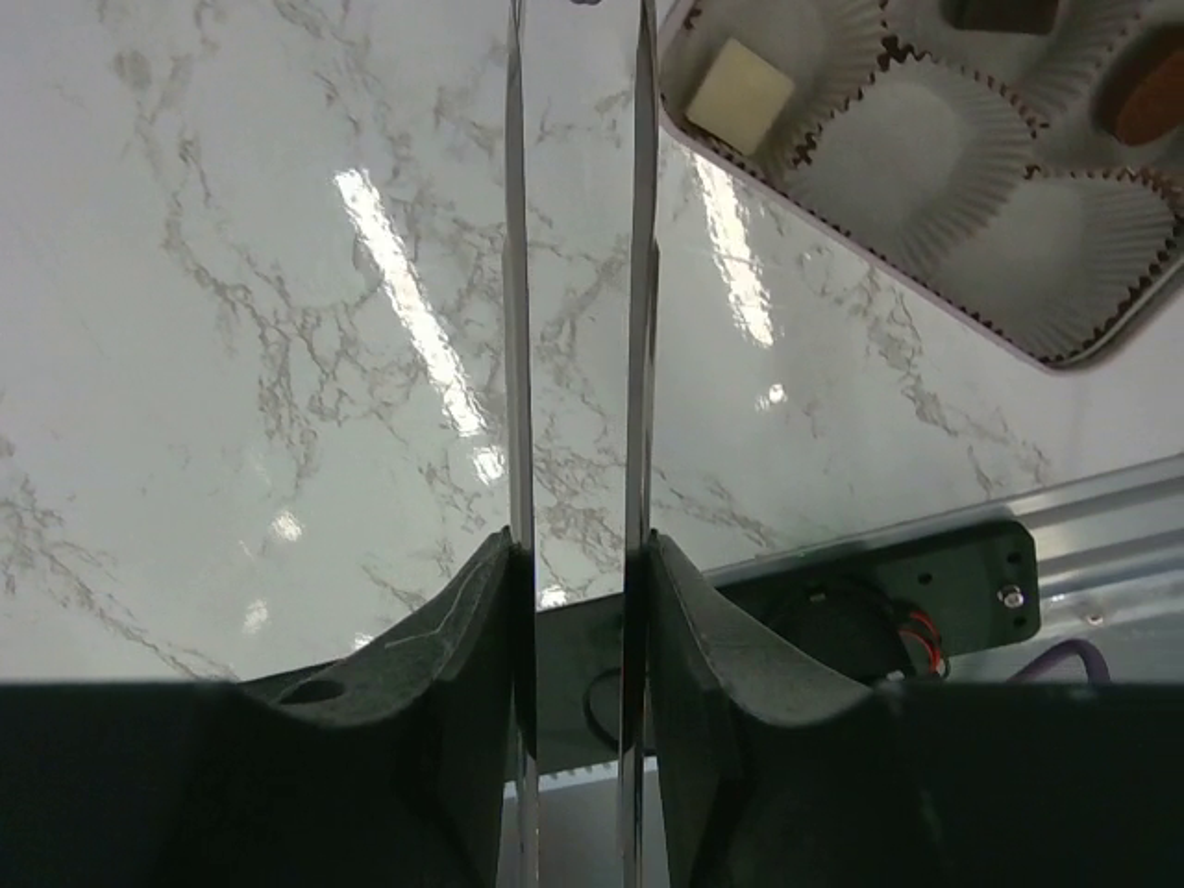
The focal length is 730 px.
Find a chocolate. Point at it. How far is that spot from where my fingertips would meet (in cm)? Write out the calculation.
Where the fingertips would meet: pixel (579, 547), depth ≈ 14.9 cm
Chocolate: pixel (1140, 102), depth ≈ 23.0 cm
Ahead = object depth - fingertip depth = 23.0 - 14.9 = 8.1 cm
Right of the fingertips ≈ 17.9 cm
Down from the fingertips ≈ -13.1 cm
Straight-line distance = √(ahead² + right² + down²) = √(8.1² + 17.9² + (-13.1)²) = 23.6 cm
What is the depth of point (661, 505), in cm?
33.8
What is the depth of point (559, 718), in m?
0.402
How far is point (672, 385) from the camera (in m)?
0.310
